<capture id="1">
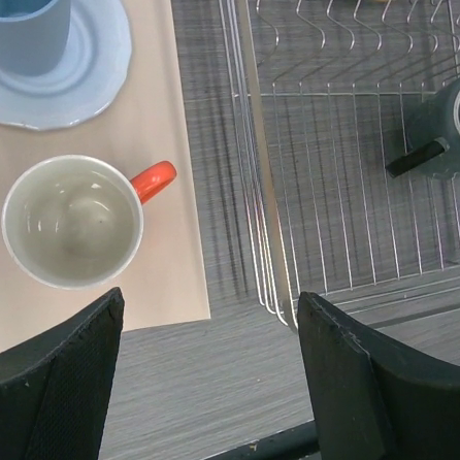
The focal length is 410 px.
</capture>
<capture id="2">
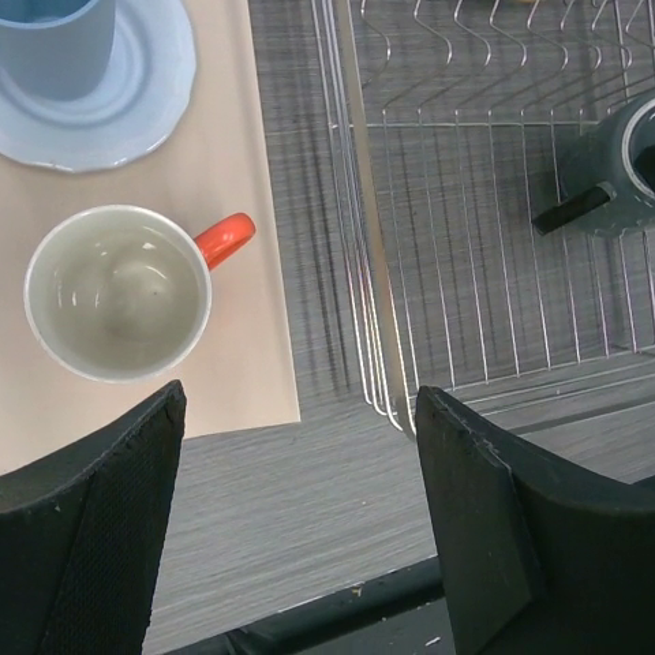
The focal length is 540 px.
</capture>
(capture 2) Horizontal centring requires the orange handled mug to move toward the right.
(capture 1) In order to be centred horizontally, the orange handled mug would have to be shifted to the right.
